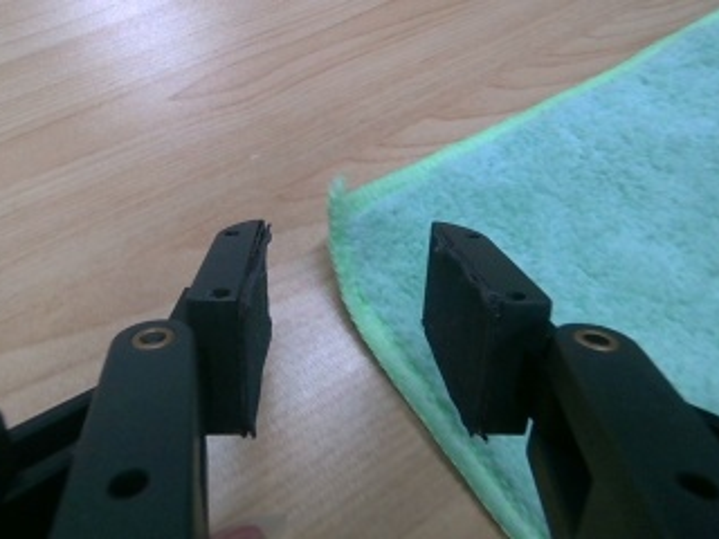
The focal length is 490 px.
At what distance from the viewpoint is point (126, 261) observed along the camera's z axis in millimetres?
133

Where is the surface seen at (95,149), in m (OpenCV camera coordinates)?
(-0.085, -0.039, 0.149)

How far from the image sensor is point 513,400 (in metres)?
0.079

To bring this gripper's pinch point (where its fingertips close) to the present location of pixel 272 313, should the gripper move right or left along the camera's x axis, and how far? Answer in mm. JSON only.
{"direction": "left", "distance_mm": 24}

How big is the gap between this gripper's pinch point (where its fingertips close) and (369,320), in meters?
0.021

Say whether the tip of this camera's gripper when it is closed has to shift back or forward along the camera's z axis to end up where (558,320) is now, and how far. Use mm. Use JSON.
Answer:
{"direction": "forward", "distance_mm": 18}

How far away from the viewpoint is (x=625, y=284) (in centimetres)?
14.0

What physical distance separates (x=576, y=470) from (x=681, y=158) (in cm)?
14.5

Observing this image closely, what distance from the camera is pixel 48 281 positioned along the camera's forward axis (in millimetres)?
127

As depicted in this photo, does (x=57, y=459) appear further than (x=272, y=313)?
No

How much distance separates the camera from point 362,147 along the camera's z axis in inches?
6.40

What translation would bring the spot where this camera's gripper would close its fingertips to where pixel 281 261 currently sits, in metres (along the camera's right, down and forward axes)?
(-0.022, -0.004, 0.027)

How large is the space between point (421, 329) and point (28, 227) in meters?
0.115

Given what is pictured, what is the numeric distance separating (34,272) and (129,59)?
0.087 m

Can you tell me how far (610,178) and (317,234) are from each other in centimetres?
9.8

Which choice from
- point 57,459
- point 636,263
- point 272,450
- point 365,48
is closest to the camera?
point 57,459

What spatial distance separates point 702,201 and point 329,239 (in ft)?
0.394

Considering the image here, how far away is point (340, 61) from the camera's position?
7.11 inches

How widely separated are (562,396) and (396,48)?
0.516 feet

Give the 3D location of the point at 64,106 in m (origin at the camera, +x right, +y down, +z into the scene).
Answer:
(-0.100, -0.055, 0.156)

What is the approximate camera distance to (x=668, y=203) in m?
0.162

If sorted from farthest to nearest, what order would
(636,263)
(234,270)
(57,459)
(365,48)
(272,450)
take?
(365,48), (636,263), (272,450), (234,270), (57,459)

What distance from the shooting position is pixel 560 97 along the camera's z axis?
18.4 centimetres

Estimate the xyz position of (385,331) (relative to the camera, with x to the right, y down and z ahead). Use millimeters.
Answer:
(6, 16, 127)

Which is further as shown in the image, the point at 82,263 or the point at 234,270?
the point at 82,263

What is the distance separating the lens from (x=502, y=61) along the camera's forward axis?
0.191 m

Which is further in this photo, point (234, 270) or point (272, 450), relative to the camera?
point (272, 450)
